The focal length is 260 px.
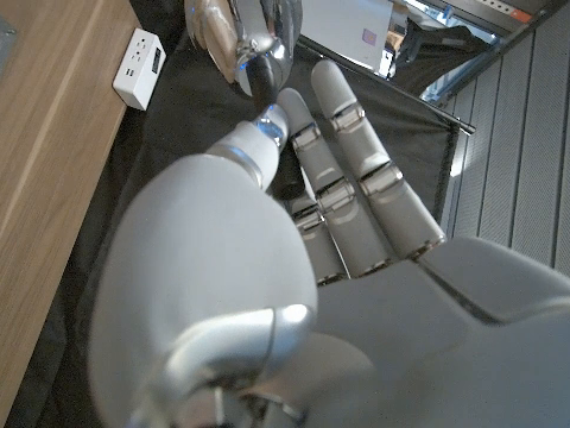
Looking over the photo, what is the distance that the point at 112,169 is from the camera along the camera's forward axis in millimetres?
627

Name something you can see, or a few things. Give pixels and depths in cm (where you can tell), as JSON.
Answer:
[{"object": "shiny handbell", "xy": [245, 43]}, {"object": "white power strip", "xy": [139, 68], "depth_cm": 58.8}]

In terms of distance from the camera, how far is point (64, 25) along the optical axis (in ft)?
1.423

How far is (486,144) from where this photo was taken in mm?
1501

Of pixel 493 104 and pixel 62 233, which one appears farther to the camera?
pixel 493 104

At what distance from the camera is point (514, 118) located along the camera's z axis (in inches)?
54.27

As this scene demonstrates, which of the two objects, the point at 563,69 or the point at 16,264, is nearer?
the point at 16,264

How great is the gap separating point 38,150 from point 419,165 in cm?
79.3

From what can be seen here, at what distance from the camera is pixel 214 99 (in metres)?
0.651

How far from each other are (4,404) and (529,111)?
2119mm

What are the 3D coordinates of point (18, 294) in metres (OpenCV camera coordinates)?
(-0.464, 0.129, 0.478)

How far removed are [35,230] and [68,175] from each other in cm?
10.5

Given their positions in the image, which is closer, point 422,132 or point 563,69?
point 422,132

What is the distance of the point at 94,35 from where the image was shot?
493 mm

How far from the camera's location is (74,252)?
589mm

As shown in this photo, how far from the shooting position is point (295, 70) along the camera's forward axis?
0.681m

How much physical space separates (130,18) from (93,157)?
0.276 m

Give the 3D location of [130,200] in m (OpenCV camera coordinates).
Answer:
(-0.348, -0.028, 0.612)
